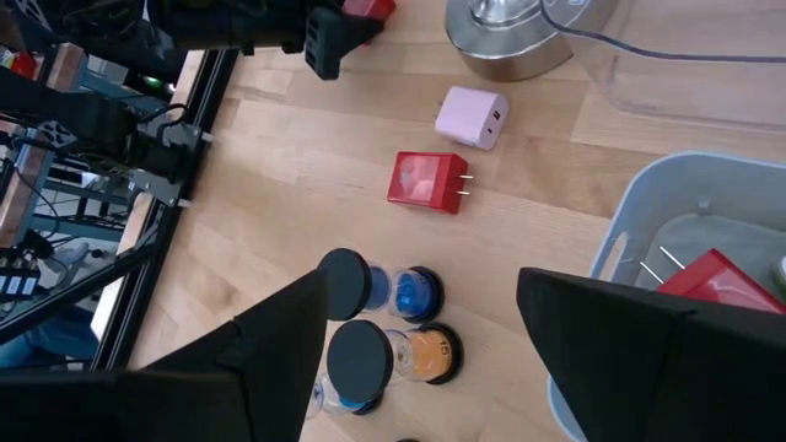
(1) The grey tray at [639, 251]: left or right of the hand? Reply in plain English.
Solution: The lateral correction needed for the grey tray at [639, 251] is to the right.
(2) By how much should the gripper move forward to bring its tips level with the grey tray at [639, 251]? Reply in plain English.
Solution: The fingertips would come level with the grey tray at [639, 251] after a forward move of 11.5 centimetres.
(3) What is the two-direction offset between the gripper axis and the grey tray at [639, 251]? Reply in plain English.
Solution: The sideways and vertical offset from the gripper's axis to the grey tray at [639, 251] is 13.4 centimetres right and 4.3 centimetres down.
